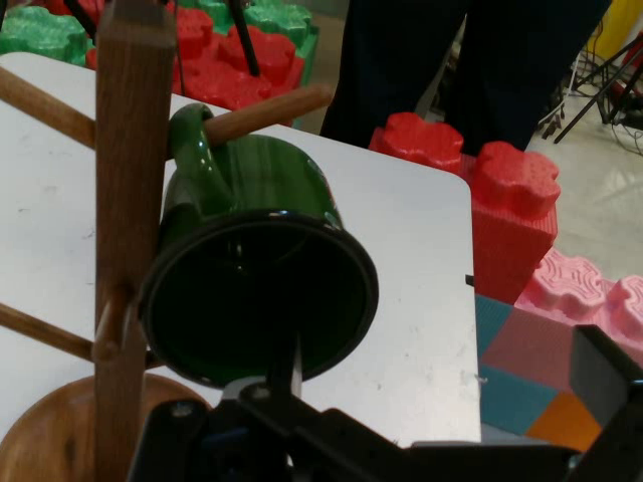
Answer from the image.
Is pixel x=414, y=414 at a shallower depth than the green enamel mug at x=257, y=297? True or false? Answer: false
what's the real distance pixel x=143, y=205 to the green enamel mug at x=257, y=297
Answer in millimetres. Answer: 90 mm
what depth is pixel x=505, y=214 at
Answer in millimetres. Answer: 880 mm
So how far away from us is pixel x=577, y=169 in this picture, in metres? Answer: 2.062 m
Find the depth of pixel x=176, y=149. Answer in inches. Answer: 8.2 in
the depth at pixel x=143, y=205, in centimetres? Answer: 22.3 cm
